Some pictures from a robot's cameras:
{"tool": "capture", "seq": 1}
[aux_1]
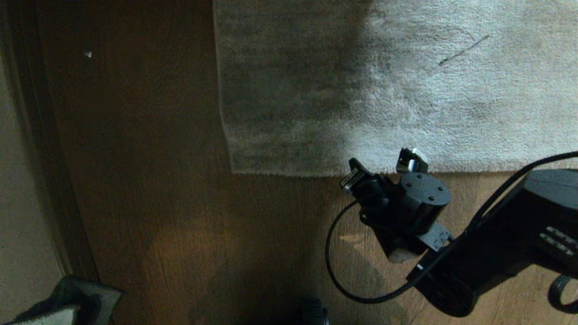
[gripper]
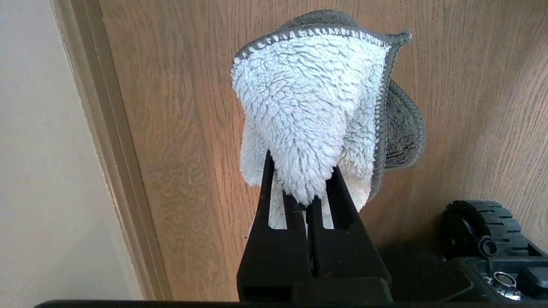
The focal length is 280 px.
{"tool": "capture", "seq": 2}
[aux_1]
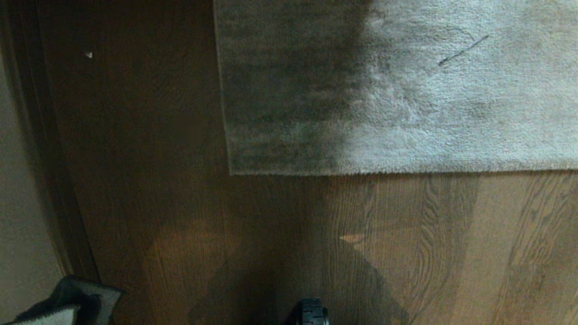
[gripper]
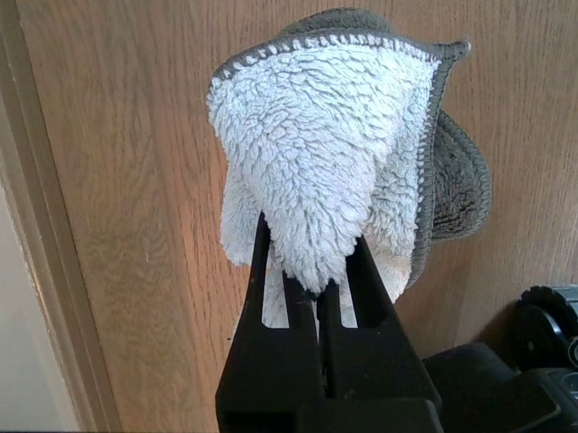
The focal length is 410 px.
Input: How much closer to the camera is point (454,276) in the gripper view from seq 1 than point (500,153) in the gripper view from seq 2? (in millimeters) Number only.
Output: 127
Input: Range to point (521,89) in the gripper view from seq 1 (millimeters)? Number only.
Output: 439
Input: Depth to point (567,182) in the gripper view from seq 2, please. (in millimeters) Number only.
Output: 486
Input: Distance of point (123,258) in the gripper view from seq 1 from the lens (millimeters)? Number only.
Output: 487
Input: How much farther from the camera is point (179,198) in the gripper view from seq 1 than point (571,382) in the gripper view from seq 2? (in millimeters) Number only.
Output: 157
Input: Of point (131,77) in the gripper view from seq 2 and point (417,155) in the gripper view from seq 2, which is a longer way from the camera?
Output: point (131,77) in the gripper view from seq 2
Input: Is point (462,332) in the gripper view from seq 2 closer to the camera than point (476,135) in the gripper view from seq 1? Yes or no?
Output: No.
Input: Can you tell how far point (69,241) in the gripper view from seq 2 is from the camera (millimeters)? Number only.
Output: 478
